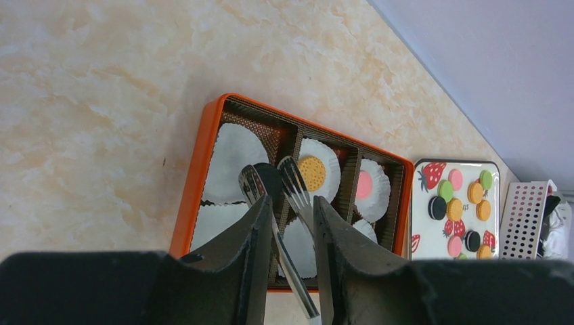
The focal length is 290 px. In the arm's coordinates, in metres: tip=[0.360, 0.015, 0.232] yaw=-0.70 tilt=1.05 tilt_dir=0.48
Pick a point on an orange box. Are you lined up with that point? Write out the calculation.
Orange box: at (192, 196)
Spot straight below the gripper: (197, 190)
Offset right in the image ≈ -0.003 m
Offset up in the image ≈ -0.006 m
Image right, in the arm's axes = (cos(yaw), sin(yaw)) = (cos(-0.70), sin(-0.70)) = (0.765, -0.644)
Image up, in the arm's axes = (-sin(yaw), cos(yaw)) = (0.644, 0.765)
Move = offset right × image right + offset up × image up = -0.003 × (0.765, -0.644) + (-0.006) × (0.644, 0.765) = (-0.006, -0.003) m
Target = tip + move = (0.360, 0.015) + (-0.006, -0.003) = (0.354, 0.012) m
Length of the move = √((-0.006)² + (-0.003)²) = 0.007 m
Lined up (within 0.02 m)? 0.007 < 0.02, so yes
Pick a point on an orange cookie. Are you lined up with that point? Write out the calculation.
Orange cookie: at (312, 173)
Spot straight below the gripper: (197, 190)
Offset right in the image ≈ 0.163 m
Offset up in the image ≈ 0.019 m
Image right, in the arm's axes = (cos(yaw), sin(yaw)) = (cos(-0.70), sin(-0.70)) = (0.765, -0.644)
Image up, in the arm's axes = (-sin(yaw), cos(yaw)) = (0.644, 0.765)
Move = offset right × image right + offset up × image up = 0.163 × (0.765, -0.644) + 0.019 × (0.644, 0.765) = (0.137, -0.090) m
Target = tip + move = (0.360, 0.015) + (0.137, -0.090) = (0.497, -0.075) m
Length of the move = √(0.137² + (-0.090)²) = 0.164 m
Lined up (within 0.02 m)? 0.164 ≥ 0.02, so no
